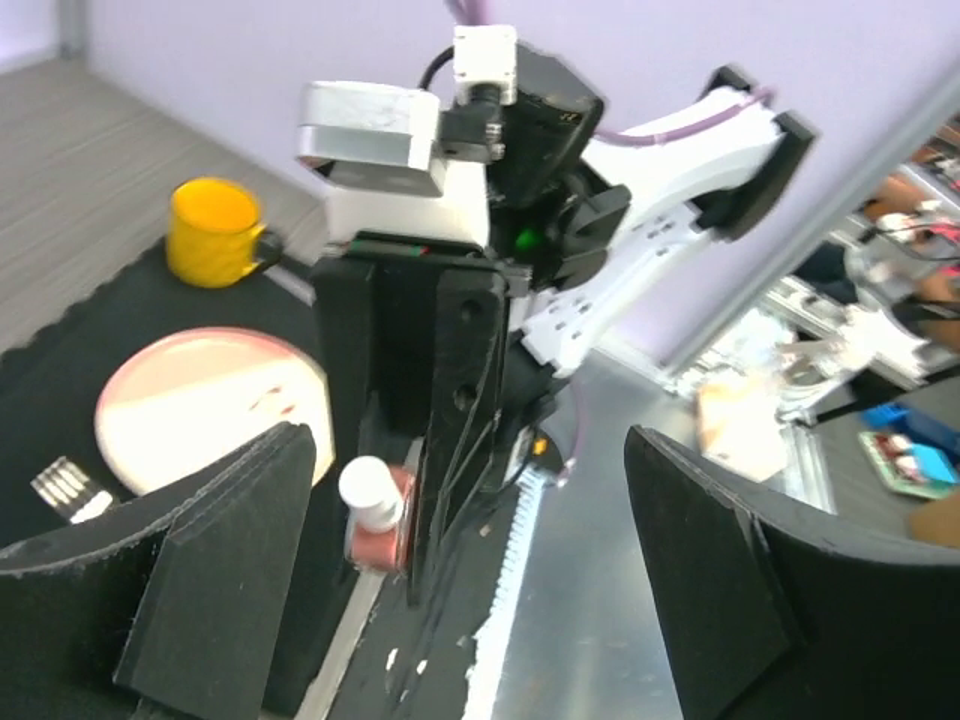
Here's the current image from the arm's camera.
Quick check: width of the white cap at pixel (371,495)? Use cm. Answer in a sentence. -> The breadth of the white cap at pixel (371,495) is about 1.6 cm.
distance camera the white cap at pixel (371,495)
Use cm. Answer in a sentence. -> The distance from the camera to the white cap at pixel (371,495) is 18.2 cm.
